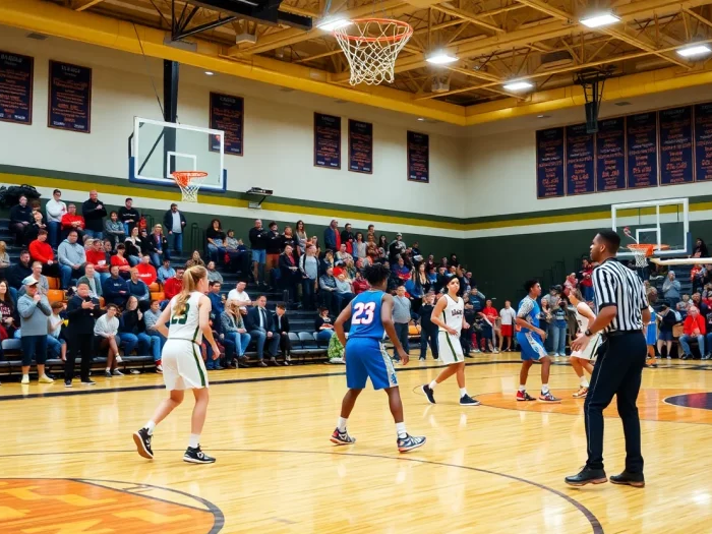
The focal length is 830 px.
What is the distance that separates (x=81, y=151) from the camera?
2061 centimetres

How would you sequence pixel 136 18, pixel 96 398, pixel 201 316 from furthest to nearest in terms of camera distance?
1. pixel 136 18
2. pixel 96 398
3. pixel 201 316

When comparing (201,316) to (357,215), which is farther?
(357,215)

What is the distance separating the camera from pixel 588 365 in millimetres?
11734

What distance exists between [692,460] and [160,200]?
57.0 feet

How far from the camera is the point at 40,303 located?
1362cm

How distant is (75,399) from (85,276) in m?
4.25

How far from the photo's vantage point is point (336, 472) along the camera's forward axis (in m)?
6.58

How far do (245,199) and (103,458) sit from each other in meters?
17.1

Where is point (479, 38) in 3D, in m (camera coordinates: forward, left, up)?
(21.26, -3.16, 5.85)

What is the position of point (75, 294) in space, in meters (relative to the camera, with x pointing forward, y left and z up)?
(14.45, 4.86, -0.48)

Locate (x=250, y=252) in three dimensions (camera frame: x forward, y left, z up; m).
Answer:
(22.46, 2.84, 0.38)

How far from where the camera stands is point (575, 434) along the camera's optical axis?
8.58 m

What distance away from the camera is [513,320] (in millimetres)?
24785

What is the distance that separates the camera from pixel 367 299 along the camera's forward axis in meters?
7.93

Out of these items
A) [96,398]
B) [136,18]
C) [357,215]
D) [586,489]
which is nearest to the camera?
[586,489]

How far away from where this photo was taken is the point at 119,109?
21.3m

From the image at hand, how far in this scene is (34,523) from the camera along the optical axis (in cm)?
484

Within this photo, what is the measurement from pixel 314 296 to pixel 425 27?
7.62 m

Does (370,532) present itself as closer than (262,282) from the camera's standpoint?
Yes

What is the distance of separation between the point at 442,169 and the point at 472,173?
1.38m

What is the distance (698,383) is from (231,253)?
1196 centimetres

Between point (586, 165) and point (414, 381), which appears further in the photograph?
point (586, 165)
